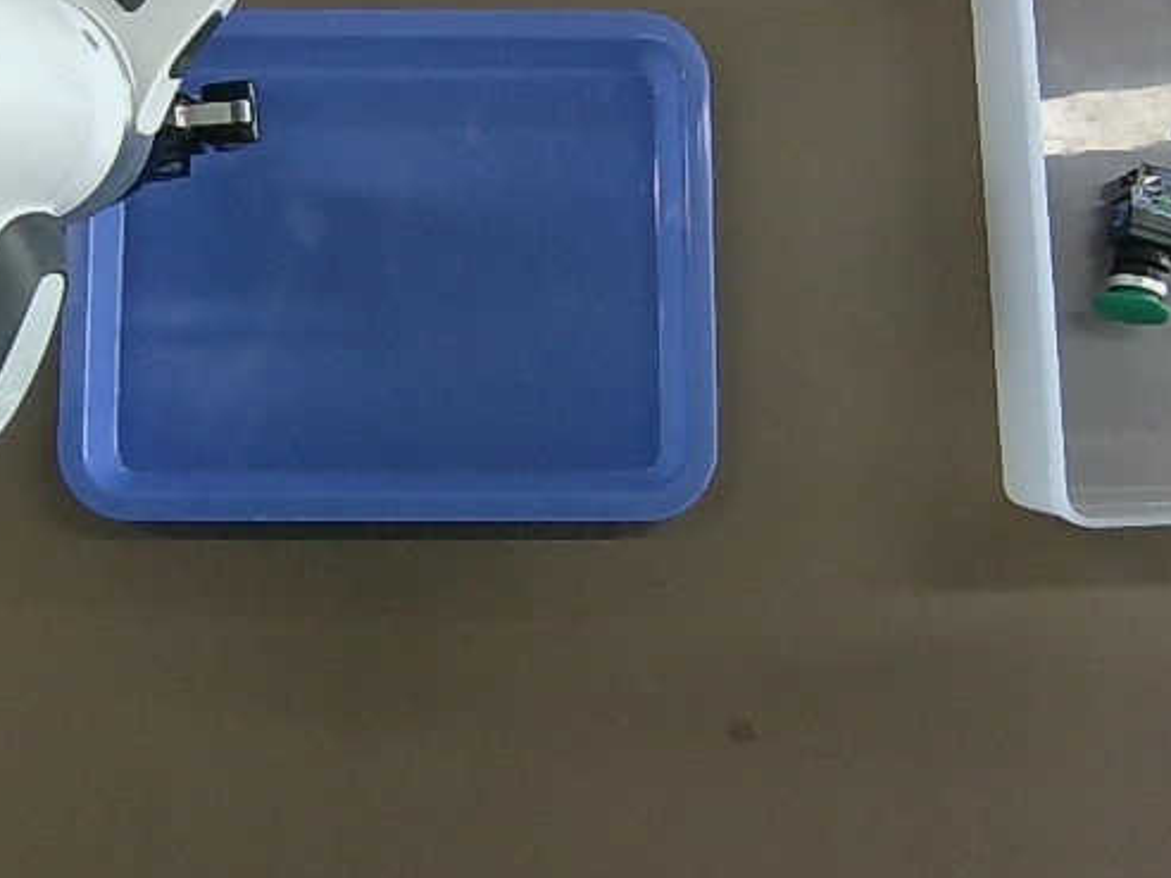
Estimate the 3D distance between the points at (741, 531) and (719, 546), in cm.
1.4
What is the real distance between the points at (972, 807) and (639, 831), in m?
0.17
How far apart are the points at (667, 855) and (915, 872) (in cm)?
12.9
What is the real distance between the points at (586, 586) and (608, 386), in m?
0.11
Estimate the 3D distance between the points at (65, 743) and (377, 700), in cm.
16.3
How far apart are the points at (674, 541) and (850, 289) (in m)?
0.17
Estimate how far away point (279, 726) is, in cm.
85.0
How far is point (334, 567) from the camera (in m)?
0.86
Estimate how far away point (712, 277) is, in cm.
85.7
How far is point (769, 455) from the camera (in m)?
0.86
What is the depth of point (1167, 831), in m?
0.85
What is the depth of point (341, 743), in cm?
84.9
